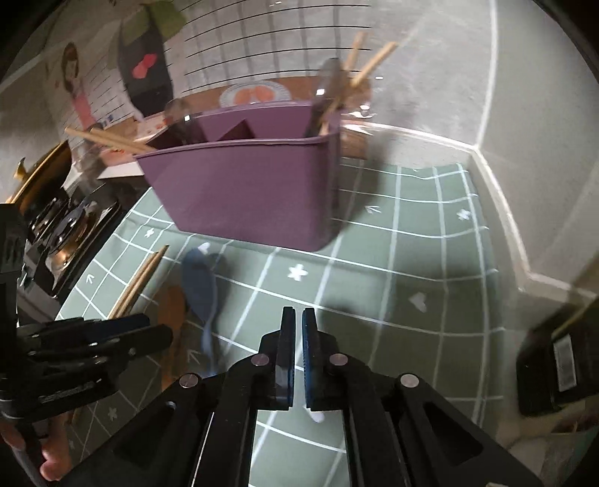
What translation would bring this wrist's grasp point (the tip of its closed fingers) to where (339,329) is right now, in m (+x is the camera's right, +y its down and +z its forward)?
(0.028, 0.017, 0.028)

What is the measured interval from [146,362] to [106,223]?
265 mm

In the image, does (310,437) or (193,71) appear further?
(193,71)

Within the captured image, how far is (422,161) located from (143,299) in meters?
0.361

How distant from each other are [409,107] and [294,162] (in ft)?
0.659

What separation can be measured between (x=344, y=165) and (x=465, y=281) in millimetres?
206

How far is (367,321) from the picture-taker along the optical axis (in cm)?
15.7

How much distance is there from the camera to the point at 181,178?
169 mm

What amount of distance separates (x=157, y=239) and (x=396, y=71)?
0.344m

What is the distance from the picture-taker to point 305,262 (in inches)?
7.67

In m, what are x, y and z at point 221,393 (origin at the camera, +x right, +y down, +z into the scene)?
(-0.026, 0.046, 0.063)

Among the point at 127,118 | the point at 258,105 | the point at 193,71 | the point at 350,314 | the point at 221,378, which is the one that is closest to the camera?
the point at 221,378

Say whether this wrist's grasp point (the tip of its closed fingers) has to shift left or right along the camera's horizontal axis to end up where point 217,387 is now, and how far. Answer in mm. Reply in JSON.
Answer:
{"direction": "left", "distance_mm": 29}

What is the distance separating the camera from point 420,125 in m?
0.226

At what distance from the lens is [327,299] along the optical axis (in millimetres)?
172

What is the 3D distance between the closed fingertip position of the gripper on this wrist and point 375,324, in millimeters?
62

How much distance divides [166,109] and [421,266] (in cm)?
29.5

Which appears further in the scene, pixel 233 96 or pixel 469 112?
pixel 233 96

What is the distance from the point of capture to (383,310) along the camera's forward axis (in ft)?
0.526

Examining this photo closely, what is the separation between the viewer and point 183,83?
270 mm

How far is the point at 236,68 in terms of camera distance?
238 millimetres

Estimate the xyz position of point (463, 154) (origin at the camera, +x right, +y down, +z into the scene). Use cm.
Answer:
(20.9, -12.7, 21.6)

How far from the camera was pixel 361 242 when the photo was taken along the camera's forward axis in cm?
20.3

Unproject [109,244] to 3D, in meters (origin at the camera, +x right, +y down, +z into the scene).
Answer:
(-0.261, -0.014, 0.239)

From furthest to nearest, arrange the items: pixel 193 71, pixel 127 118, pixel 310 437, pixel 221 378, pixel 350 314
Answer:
pixel 127 118, pixel 193 71, pixel 350 314, pixel 310 437, pixel 221 378

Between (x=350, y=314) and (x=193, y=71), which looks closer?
(x=350, y=314)

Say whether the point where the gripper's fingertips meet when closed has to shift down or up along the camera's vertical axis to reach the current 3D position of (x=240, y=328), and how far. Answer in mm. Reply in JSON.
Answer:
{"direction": "down", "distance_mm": 19}
